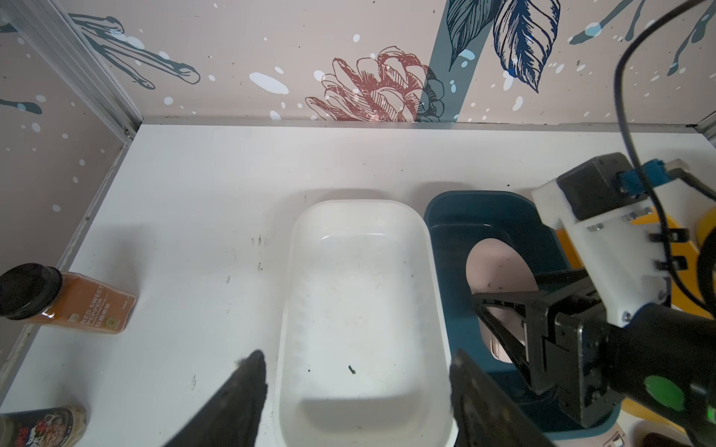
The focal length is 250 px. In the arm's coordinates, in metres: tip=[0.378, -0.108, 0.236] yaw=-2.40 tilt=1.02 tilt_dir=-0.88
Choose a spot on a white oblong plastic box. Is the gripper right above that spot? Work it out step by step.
White oblong plastic box: pixel (364, 379)
Spot straight below the gripper: (340, 376)
Offset right in the image ≈ 0.027 m
Offset up in the image ≈ -0.003 m
Image right, in the arm's axes = (cos(yaw), sin(yaw)) = (cos(-2.40), sin(-2.40)) = (-0.737, -0.675)
Image up, in the arm's axes = (-sin(yaw), cos(yaw)) = (0.675, -0.737)
Move = offset right · image right + offset up · image up = 0.027 · (-0.737, -0.675) + (-0.003) · (0.675, -0.737) = (-0.022, -0.016) m
Target = tip + move = (0.378, -0.108) + (-0.022, -0.016) = (0.356, -0.124) m
Length of the move = √((-0.022)² + (-0.016)²) = 0.027 m
Lined up (within 0.02 m)? 0.027 ≥ 0.02, so no
